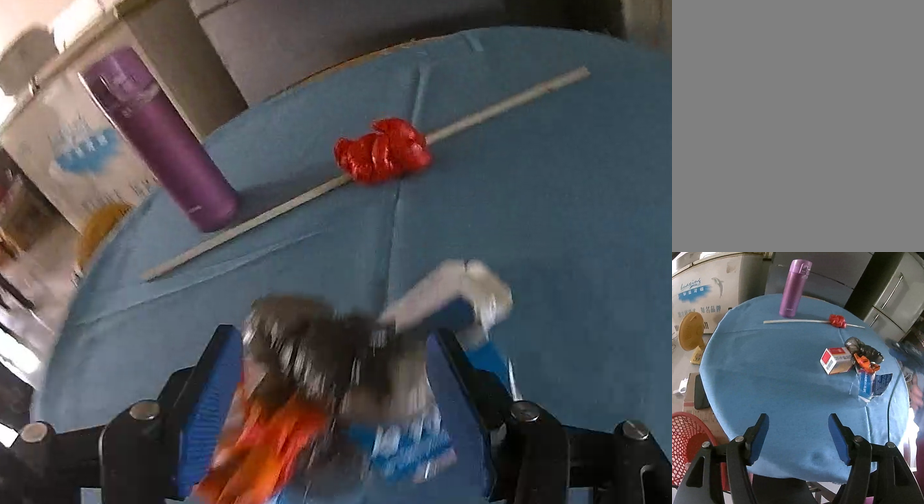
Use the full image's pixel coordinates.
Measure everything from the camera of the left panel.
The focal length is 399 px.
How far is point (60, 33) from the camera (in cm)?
155.2
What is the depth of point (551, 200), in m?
0.33
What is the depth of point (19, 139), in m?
1.24
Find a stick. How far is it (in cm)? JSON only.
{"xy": [259, 218], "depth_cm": 47.1}
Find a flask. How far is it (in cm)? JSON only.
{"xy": [162, 147], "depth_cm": 41.2}
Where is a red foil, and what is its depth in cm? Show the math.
Pixel: (382, 157)
Opposite edges: (338, 165), (424, 137)
Size in the image = √((424 - 338)² + (165 - 137)²) = 90 px
True size ≈ 9.8 cm
Distance from the camera = focal length · true size / size in the image = 399 · 9.8 / 90 = 43.4 cm
